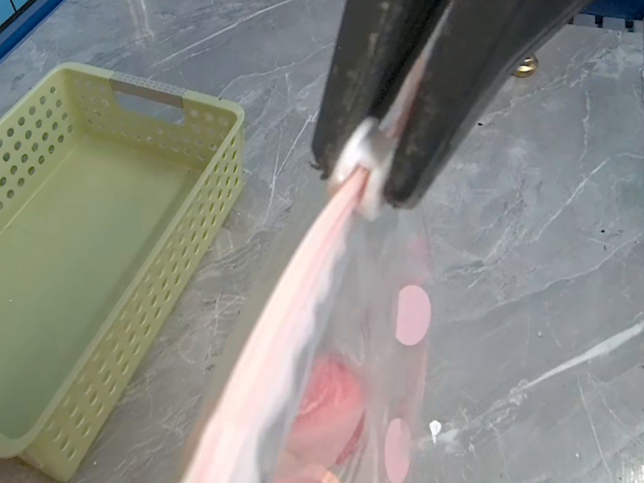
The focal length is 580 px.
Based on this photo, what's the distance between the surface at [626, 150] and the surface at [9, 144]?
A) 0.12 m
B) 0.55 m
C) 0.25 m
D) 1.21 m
B) 0.55 m
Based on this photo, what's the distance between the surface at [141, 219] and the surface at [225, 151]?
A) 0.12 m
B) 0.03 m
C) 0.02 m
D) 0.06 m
A) 0.12 m
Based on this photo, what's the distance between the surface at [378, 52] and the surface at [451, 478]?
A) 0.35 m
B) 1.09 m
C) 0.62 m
A) 0.35 m
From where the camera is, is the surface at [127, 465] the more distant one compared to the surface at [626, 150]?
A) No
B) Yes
A) No
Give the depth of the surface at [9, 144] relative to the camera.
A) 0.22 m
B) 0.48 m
B) 0.48 m
